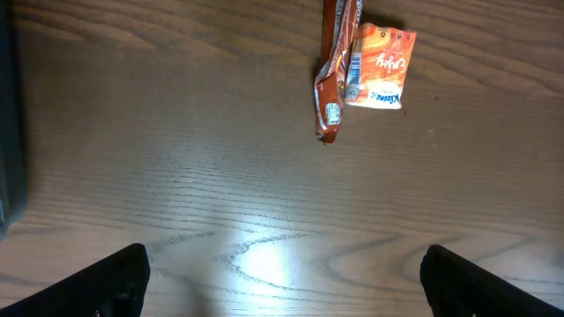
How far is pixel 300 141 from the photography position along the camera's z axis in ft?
0.981

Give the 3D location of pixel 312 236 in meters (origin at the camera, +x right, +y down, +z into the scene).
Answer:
(0.032, 0.088, 0.326)

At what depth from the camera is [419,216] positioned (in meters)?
0.340

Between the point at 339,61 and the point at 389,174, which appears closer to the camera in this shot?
the point at 339,61

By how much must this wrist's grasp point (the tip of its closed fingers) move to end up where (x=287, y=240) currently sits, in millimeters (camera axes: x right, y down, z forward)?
(4, 59, 228)

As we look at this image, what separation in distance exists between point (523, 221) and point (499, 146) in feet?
0.370

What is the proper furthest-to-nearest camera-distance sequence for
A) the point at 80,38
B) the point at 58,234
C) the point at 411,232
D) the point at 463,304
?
the point at 411,232 > the point at 58,234 > the point at 80,38 > the point at 463,304

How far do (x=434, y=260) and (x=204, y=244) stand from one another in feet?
0.877

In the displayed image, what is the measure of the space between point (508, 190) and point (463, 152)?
8.5cm

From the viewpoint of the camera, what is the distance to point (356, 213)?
327 mm

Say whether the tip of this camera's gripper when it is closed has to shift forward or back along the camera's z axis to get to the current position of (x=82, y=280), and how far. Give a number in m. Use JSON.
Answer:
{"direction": "back", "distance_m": 0.028}

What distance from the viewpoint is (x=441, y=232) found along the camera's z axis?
13.74 inches

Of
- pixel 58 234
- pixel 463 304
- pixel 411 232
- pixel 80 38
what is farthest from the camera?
pixel 411 232

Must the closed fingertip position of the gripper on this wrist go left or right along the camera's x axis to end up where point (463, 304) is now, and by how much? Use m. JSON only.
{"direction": "right", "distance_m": 0.048}

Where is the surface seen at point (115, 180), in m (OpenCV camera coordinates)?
(-0.168, 0.022, 0.283)

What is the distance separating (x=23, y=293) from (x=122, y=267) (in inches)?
13.02

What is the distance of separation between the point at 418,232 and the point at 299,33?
10.50 inches

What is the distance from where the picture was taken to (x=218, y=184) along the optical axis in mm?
298

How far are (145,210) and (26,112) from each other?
0.137 metres

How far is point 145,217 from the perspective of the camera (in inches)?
11.63

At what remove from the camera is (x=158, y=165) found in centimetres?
28.5

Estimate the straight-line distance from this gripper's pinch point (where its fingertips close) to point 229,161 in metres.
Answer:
0.209

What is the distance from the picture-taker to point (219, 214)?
306 mm

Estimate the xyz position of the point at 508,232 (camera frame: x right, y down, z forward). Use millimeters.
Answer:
(287, 94, 363)

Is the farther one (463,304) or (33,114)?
(33,114)

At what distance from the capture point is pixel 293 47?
0.908 feet

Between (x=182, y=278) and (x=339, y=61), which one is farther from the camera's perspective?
(x=182, y=278)
